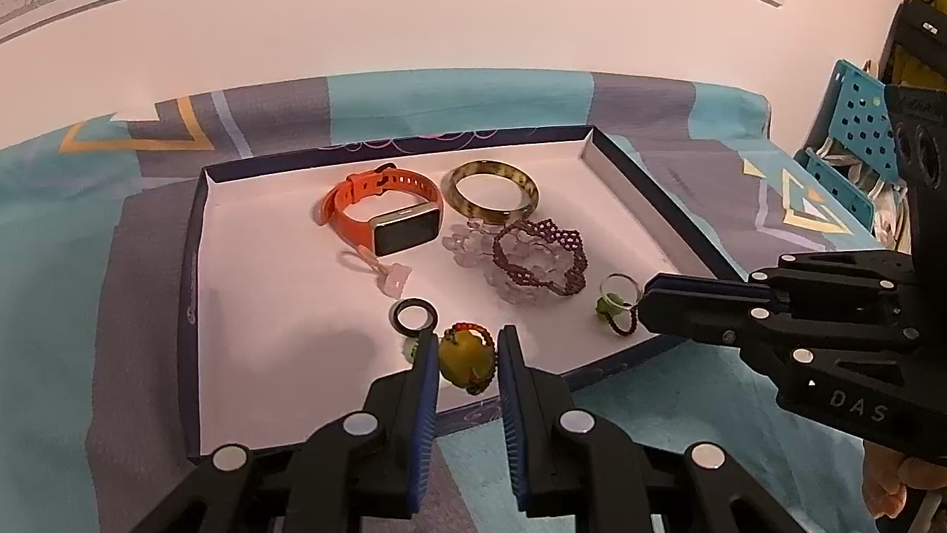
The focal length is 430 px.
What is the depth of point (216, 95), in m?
0.282
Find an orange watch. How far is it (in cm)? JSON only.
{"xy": [400, 229], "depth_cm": 23.7}
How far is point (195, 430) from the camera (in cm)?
13.0
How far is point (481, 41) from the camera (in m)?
0.352
